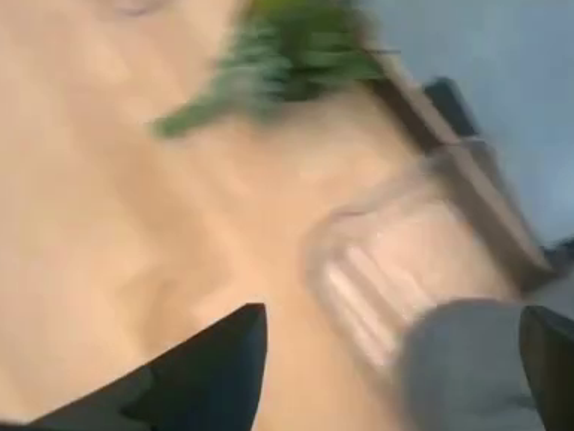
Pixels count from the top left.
Say whether the plant is less than 10 centimeters from the pincer tips.
No

